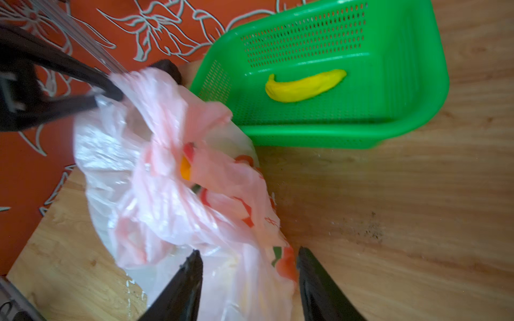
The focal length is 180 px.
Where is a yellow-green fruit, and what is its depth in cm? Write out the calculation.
Location: (291, 91)
Endpoints: (265, 89), (337, 84)
Apparent size = √((337 - 265)² + (89 - 84)²) = 72 px
Physical size ≈ 13.9 cm
Depth = focal length × physical size / apparent size = 180 × 13.9 / 72 = 34.8 cm
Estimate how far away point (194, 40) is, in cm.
58.2
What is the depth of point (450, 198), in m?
0.214
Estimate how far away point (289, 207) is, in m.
0.284
